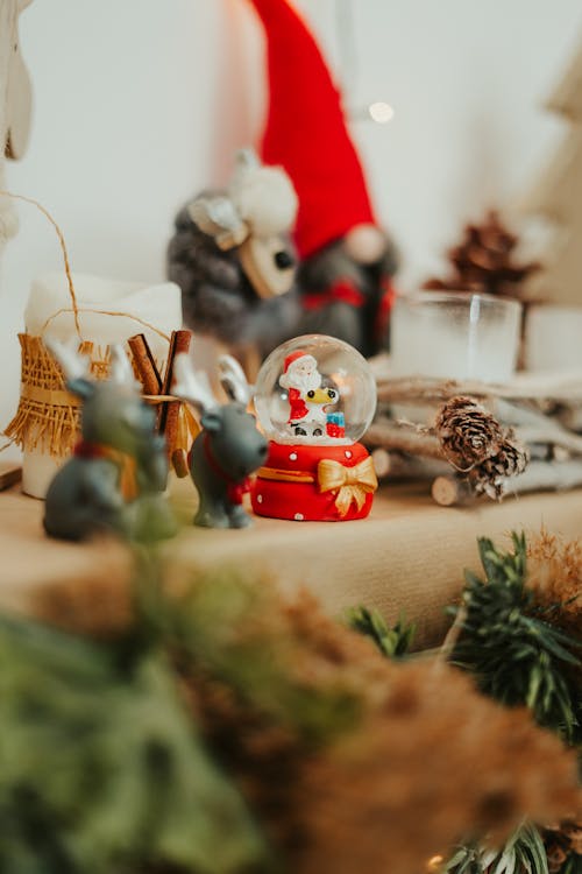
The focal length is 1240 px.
Say the depth of the gray stuffed animal @ (238,259).

It's about 67.1cm away.

Say the depth of the burlap wrap on candle @ (49,399).

It's about 54.4cm away.

Say the depth of the cinnamon stick @ (172,406).

It's about 55.0cm away.

Say the depth of the gray reindeer figurine @ (109,459).

It's about 46.7cm away.

